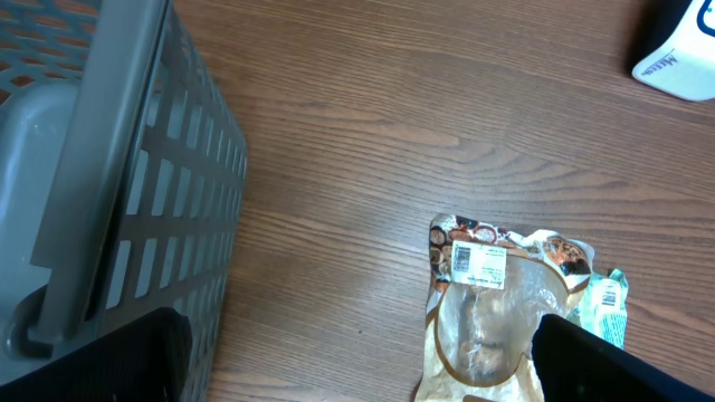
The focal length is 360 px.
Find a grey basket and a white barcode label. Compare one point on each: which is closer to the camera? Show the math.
Grey basket: at (123, 143), depth: about 10.6 cm
White barcode label: at (477, 258), depth: about 33.9 cm
Comparison: 10.6 < 33.9
Answer: grey basket
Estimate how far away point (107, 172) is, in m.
0.103
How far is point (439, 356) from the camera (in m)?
0.357
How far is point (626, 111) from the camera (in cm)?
39.0
